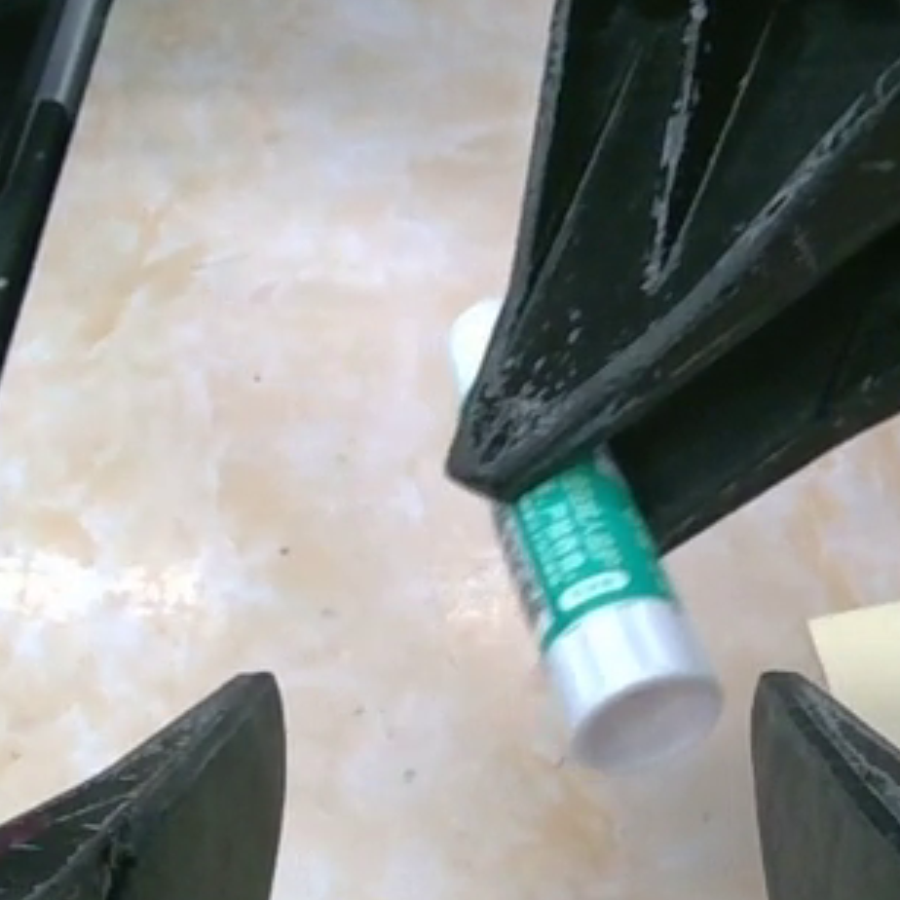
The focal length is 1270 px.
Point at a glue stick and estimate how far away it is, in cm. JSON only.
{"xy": [618, 641], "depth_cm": 15.0}
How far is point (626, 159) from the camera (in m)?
0.168
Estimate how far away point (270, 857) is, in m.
0.140
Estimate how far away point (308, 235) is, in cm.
41.6
